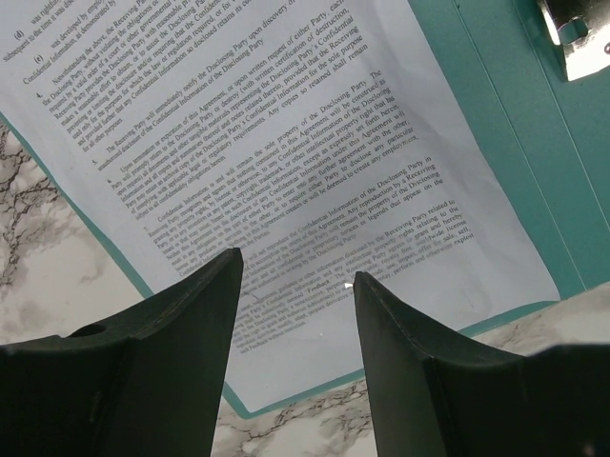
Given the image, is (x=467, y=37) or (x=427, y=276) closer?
(x=467, y=37)

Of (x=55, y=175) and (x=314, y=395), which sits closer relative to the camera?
(x=55, y=175)

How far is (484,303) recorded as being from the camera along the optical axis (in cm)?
20.7

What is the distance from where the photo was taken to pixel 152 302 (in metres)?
0.10

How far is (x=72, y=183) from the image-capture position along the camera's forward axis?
220 millimetres

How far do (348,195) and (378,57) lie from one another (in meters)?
0.07

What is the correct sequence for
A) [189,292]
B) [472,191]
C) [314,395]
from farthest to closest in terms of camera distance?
[314,395] → [472,191] → [189,292]

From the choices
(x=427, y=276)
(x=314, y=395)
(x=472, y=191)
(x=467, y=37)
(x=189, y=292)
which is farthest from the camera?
(x=314, y=395)

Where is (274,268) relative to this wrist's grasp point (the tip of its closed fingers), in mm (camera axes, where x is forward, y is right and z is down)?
(71, -13, 2)

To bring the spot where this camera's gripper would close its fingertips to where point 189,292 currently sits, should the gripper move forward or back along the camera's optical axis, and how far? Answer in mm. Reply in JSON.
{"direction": "back", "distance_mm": 43}

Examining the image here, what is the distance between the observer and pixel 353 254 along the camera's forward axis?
8.25 inches

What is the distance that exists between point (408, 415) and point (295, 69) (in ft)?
0.52

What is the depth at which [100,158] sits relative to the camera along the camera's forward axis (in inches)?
8.35

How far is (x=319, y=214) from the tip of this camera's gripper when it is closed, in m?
0.06

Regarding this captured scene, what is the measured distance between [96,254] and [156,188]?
0.07 meters

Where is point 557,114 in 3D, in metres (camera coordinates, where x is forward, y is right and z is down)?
(0.170, 0.115, -0.055)

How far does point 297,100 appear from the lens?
0.606 feet

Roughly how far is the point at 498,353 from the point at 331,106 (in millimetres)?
144

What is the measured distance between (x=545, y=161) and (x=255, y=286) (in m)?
0.17

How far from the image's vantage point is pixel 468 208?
0.623ft

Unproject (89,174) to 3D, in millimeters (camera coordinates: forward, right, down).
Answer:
(217, -128, -34)

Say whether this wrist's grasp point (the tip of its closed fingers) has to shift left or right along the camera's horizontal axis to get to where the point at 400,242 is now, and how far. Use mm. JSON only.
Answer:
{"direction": "right", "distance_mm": 57}

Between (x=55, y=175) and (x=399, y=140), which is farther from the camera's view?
(x=55, y=175)

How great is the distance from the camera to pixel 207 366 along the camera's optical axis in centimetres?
10.9

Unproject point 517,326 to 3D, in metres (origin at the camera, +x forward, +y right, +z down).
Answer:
(0.210, 0.119, 0.053)

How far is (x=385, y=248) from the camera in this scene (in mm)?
205

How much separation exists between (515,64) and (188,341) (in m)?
0.18
